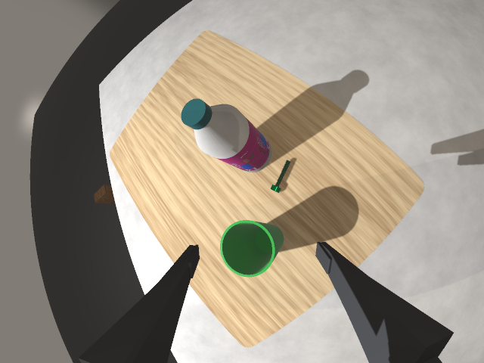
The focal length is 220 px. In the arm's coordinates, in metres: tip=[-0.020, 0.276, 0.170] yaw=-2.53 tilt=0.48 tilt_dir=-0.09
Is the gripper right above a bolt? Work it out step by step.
Bolt: pixel (280, 179)
Where the gripper would land: (299, 228)
Gap right in the picture ≈ -0.027 m
Gap up in the picture ≈ 0.076 m
Picture right, in the arm's axes = (cos(yaw), sin(yaw)) = (cos(-2.53), sin(-2.53)) = (-0.819, -0.574)
Picture up, in the arm's axes = (-sin(yaw), cos(yaw)) = (0.574, -0.819)
Move = gap right · picture right + gap up · picture up = -0.027 · (-0.819, -0.574) + 0.076 · (0.574, -0.819) = (0.066, -0.047) m
Target = tip + move = (-0.020, 0.276) + (0.066, -0.047) = (0.046, 0.229) m
Distance to move = √(0.066² + (-0.047)²) = 0.081 m
Lined up (within 0.02 m)? 0.081 ≥ 0.02, so no
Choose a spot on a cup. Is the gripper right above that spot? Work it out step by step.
Cup: pixel (250, 246)
Where the gripper would land: (299, 228)
Gap right in the picture ≈ -0.071 m
Gap up in the picture ≈ -0.027 m
Picture right, in the arm's axes = (cos(yaw), sin(yaw)) = (cos(-2.53), sin(-2.53)) = (-0.819, -0.574)
Picture up, in the arm's axes = (-sin(yaw), cos(yaw)) = (0.574, -0.819)
Move = gap right · picture right + gap up · picture up = -0.071 · (-0.819, -0.574) + (-0.027) · (0.574, -0.819) = (0.043, 0.063) m
Target = tip + move = (-0.020, 0.276) + (0.043, 0.063) = (0.023, 0.339) m
Distance to move = √(0.043² + 0.063²) = 0.076 m
Lined up (within 0.02 m)? 0.076 ≥ 0.02, so no
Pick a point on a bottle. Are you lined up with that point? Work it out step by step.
Bottle: pixel (227, 135)
Where the gripper would land: (299, 228)
Gap right in the picture ≈ -0.055 m
Gap up in the picture ≈ 0.111 m
Picture right, in the arm's axes = (cos(yaw), sin(yaw)) = (cos(-2.53), sin(-2.53)) = (-0.819, -0.574)
Picture up, in the arm's axes = (-sin(yaw), cos(yaw)) = (0.574, -0.819)
Move = gap right · picture right + gap up · picture up = -0.055 · (-0.819, -0.574) + 0.111 · (0.574, -0.819) = (0.109, -0.059) m
Target = tip + move = (-0.020, 0.276) + (0.109, -0.059) = (0.089, 0.217) m
Distance to move = √(0.109² + (-0.059)²) = 0.124 m
Lined up (within 0.02 m)? 0.124 ≥ 0.02, so no
